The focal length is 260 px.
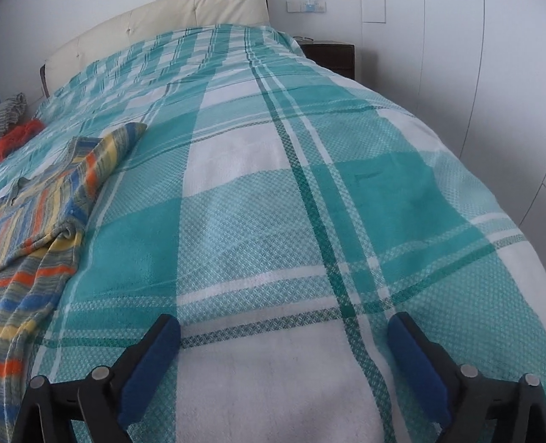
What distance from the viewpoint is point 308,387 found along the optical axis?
0.074 metres

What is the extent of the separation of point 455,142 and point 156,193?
110.7 cm

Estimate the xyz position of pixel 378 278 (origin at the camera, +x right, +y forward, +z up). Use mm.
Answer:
(48, 109, -25)

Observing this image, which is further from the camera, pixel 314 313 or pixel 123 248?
pixel 123 248

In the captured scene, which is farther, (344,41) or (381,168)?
(344,41)

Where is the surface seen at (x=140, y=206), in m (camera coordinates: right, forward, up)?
(-0.093, 0.165, 0.012)

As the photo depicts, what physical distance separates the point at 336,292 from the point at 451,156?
0.159 m

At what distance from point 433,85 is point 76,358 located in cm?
131.9

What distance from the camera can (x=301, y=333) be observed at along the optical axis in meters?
0.090

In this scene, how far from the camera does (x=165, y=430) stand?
6.7 centimetres

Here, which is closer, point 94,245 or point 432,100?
point 94,245

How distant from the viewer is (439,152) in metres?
0.172

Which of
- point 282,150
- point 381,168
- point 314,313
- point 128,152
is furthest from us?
point 128,152

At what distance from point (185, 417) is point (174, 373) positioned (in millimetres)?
20

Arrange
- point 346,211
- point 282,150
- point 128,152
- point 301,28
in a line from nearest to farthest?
point 346,211 < point 282,150 < point 128,152 < point 301,28

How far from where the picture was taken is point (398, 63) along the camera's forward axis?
111.6 centimetres

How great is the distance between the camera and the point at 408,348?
7.4cm

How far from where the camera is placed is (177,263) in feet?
0.410

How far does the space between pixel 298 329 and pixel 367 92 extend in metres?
0.286

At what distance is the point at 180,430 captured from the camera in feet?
0.218

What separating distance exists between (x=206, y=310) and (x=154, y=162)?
15.6cm

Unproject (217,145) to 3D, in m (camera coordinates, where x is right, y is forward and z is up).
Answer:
(-0.045, 0.203, 0.062)

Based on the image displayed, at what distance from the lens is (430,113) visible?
0.966 metres
